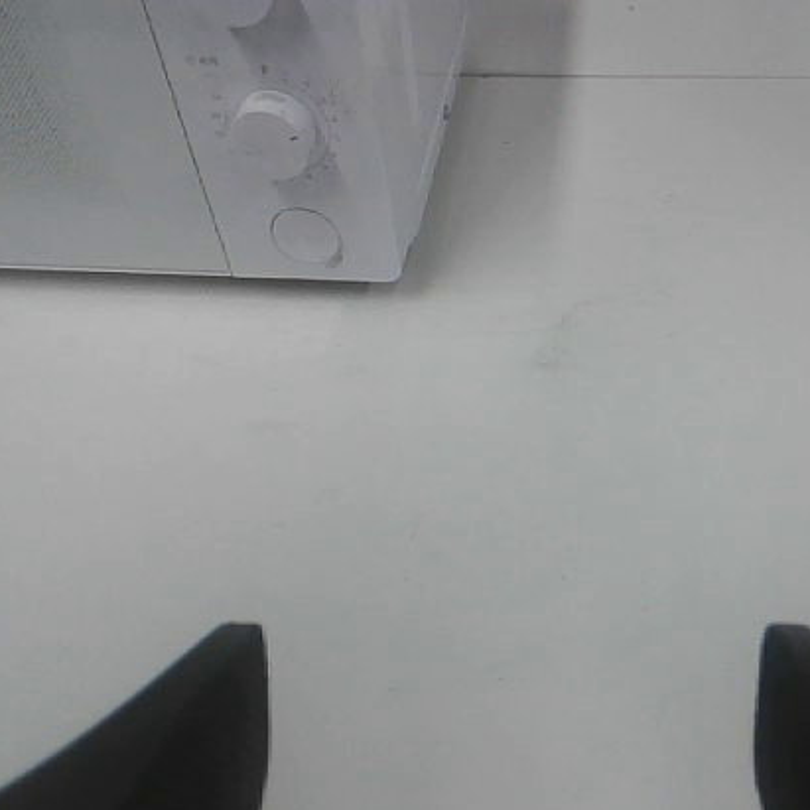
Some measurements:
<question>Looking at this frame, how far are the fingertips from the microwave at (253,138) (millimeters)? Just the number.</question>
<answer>387</answer>
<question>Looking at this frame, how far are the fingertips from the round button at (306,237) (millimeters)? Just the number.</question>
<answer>424</answer>
